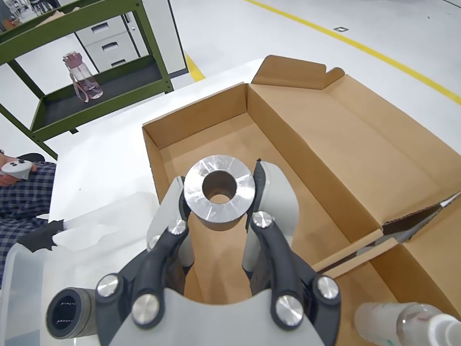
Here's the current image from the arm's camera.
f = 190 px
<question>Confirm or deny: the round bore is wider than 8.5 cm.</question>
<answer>Nope</answer>
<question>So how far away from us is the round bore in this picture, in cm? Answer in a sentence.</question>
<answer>Along the camera's viewing axis, the round bore is 10.8 cm out.</answer>
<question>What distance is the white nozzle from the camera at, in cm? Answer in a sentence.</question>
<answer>The range from the camera to the white nozzle is 12.1 cm.</answer>
